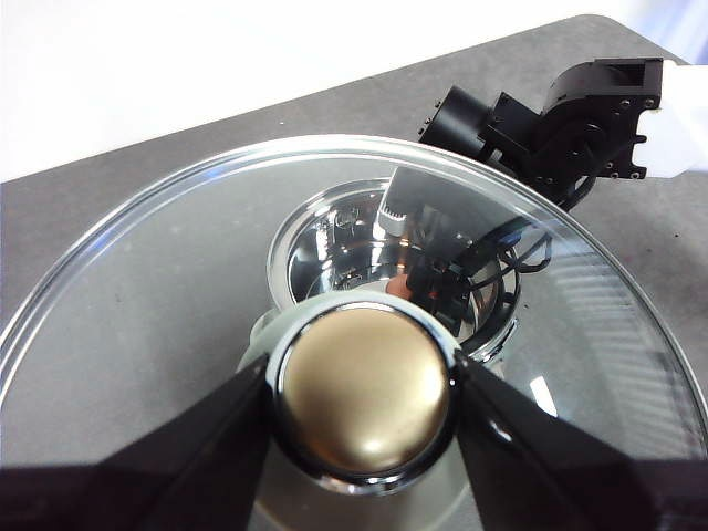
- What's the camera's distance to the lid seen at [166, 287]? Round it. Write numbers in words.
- Sixty centimetres
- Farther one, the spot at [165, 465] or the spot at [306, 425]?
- The spot at [306, 425]
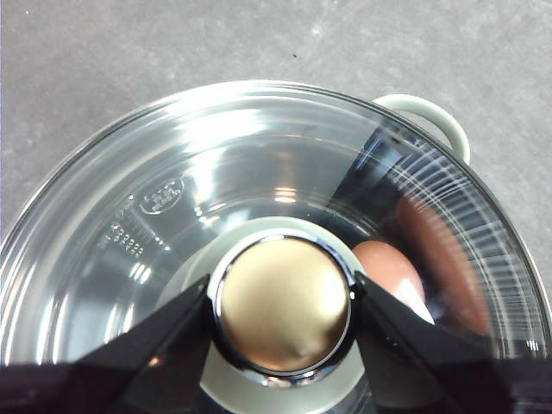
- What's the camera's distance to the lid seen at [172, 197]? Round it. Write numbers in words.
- Twenty-two centimetres
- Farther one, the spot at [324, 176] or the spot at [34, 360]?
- The spot at [324, 176]
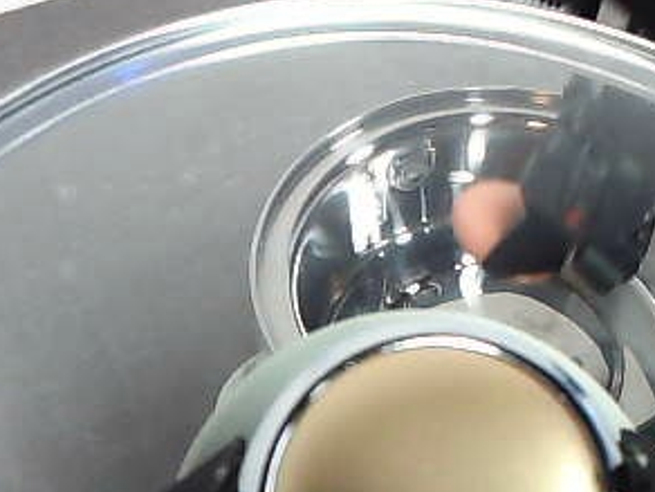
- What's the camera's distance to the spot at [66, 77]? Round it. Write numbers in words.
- Twenty centimetres
